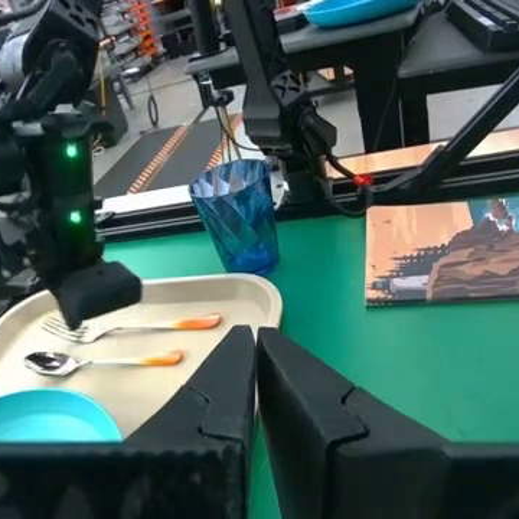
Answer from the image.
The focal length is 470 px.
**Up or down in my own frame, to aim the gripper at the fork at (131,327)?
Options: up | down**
down

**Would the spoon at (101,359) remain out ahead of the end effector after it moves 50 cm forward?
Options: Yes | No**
No

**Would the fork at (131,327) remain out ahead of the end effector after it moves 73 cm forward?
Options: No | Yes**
No

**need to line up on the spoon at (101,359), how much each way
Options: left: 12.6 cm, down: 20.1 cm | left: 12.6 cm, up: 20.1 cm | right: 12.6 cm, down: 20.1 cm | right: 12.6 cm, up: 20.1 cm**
left: 12.6 cm, down: 20.1 cm

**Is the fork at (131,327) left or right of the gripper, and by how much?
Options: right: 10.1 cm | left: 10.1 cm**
left: 10.1 cm

